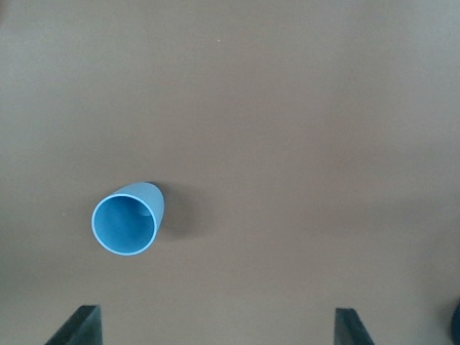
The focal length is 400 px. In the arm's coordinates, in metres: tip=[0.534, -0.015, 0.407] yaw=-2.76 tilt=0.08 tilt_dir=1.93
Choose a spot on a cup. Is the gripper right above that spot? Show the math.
Cup: at (125, 222)
Where the gripper would land: (237, 158)
Offset right in the image ≈ -0.152 m
Offset up in the image ≈ -0.079 m
Image right, in the arm's axes = (cos(yaw), sin(yaw)) = (cos(-2.76), sin(-2.76)) = (-0.928, -0.372)
Image up, in the arm's axes = (-sin(yaw), cos(yaw)) = (0.372, -0.928)
Move = offset right × image right + offset up × image up = -0.152 × (-0.928, -0.372) + (-0.079) × (0.372, -0.928) = (0.112, 0.130) m
Goal = tip + move = (0.534, -0.015) + (0.112, 0.130) = (0.646, 0.115) m
Distance to move = √(0.112² + 0.130²) = 0.172 m
Lined up (within 0.02 m)? 0.172 ≥ 0.02, so no
